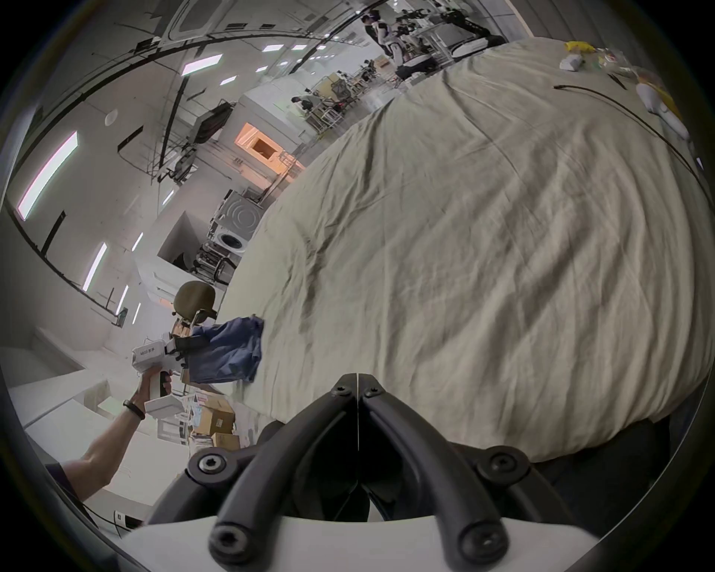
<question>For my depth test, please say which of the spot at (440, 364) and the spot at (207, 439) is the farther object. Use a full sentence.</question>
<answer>Of the spot at (440, 364) and the spot at (207, 439), the more distant from the viewpoint is the spot at (207, 439).</answer>
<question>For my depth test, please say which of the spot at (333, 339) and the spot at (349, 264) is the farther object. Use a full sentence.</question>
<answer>Of the spot at (333, 339) and the spot at (349, 264), the more distant from the viewpoint is the spot at (349, 264).</answer>
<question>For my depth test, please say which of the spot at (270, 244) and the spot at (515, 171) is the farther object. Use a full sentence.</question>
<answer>Of the spot at (270, 244) and the spot at (515, 171), the more distant from the viewpoint is the spot at (270, 244).</answer>
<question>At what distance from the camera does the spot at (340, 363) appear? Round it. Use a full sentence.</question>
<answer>From the lens, the spot at (340, 363) is about 25 cm away.</answer>
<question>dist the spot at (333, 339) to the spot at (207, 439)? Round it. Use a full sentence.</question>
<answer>The distance from the spot at (333, 339) to the spot at (207, 439) is 185 cm.</answer>
